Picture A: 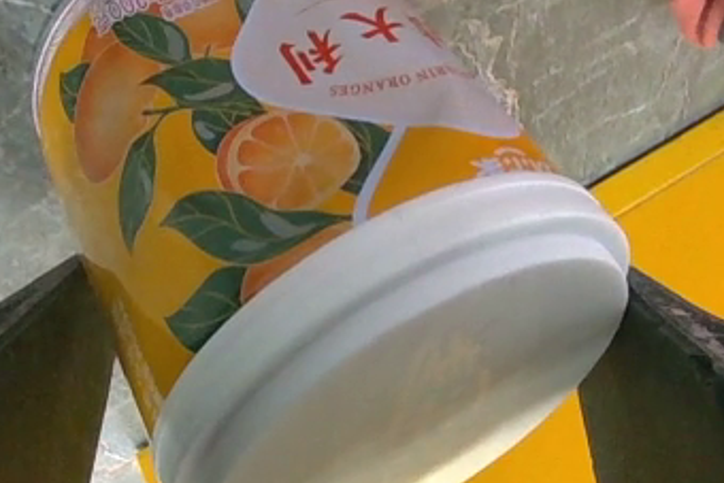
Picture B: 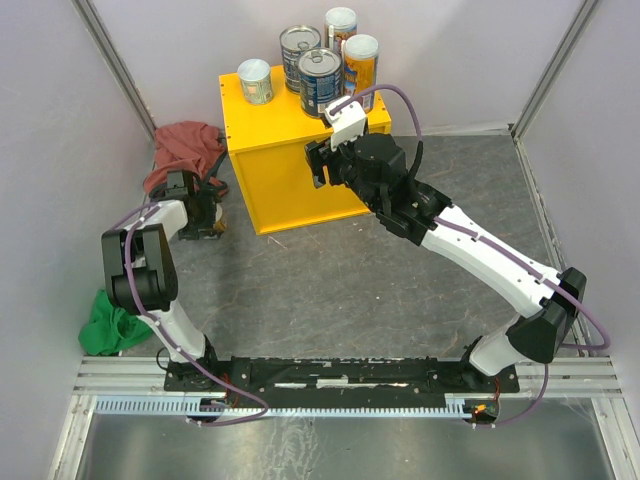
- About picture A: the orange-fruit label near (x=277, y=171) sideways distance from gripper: Left by 6 millimeters
